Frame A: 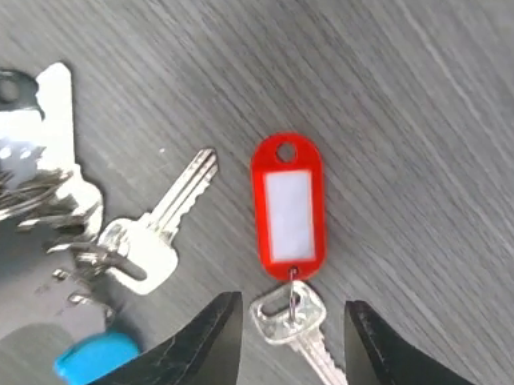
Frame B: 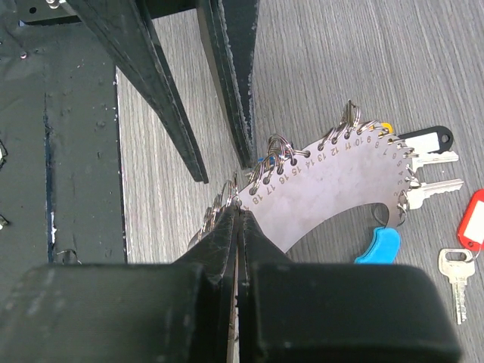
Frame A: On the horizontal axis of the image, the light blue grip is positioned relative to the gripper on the left.
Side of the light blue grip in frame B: right.
